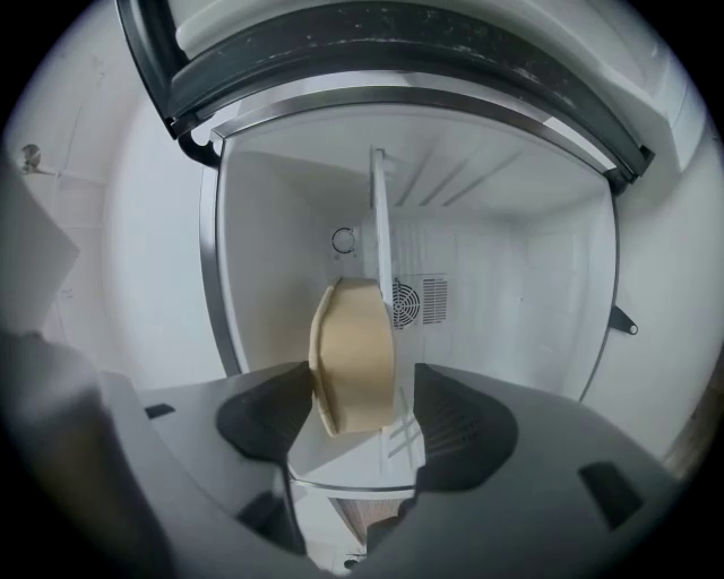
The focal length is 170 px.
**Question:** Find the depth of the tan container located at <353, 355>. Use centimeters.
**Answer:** 9.0 cm.

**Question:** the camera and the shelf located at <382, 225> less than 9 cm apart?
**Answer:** No.

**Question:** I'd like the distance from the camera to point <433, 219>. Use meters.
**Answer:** 0.286 m.

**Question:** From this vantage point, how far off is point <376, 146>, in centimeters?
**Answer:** 11.8 cm.

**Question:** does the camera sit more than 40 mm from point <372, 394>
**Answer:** Yes.

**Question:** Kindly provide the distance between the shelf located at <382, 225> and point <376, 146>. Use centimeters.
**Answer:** 6.9 cm.

